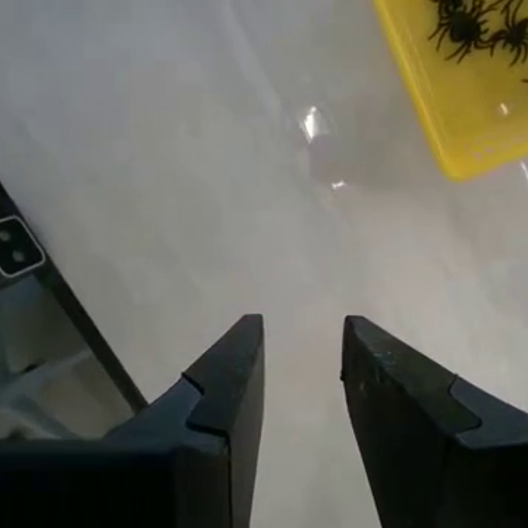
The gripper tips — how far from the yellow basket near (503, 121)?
~0.234 metres

